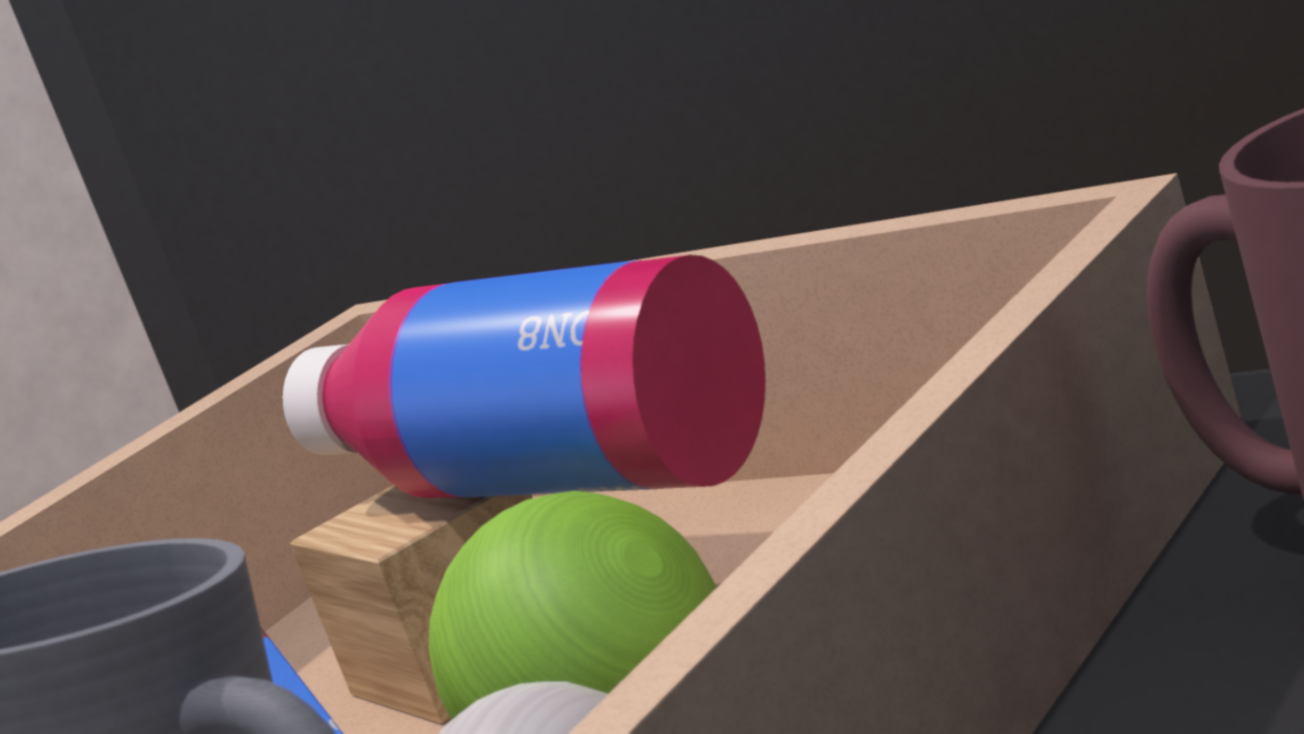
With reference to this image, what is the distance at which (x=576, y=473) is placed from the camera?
510 mm

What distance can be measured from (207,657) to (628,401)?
6.19 inches

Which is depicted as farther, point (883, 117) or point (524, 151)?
point (524, 151)

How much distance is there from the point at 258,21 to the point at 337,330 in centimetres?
43.9

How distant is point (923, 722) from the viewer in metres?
0.42

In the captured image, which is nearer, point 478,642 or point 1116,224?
point 478,642

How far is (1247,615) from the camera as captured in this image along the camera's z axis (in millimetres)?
471

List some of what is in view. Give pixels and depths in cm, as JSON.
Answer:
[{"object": "bottle", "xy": [544, 383], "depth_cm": 50.1}]

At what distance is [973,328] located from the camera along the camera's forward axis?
1.916 ft

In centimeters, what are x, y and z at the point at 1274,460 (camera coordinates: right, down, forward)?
(14.0, 2.1, 47.3)

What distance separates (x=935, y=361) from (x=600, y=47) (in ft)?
1.47

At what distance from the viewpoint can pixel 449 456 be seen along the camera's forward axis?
52.7cm

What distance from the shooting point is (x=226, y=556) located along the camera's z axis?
0.38 m

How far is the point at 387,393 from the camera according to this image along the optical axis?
1.741 ft

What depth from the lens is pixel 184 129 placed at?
1147 millimetres

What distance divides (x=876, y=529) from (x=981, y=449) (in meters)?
0.05

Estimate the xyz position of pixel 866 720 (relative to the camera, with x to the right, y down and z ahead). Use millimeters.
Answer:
(41, 67, 399)

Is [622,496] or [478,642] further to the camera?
[622,496]
